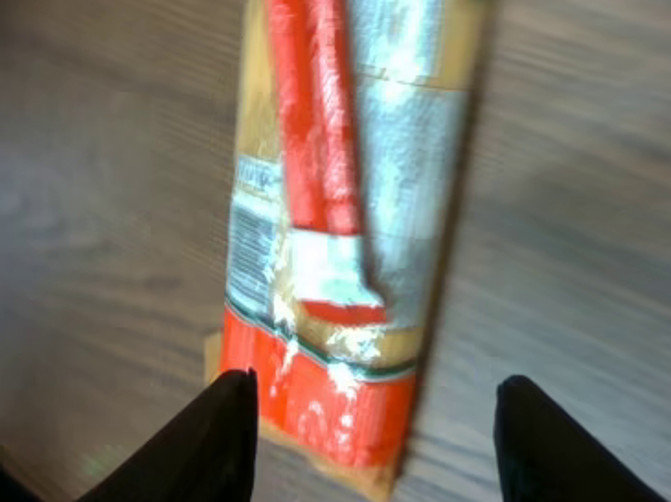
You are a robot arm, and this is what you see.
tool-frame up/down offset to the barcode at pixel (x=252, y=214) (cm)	2.8 down
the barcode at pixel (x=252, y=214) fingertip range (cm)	13.2
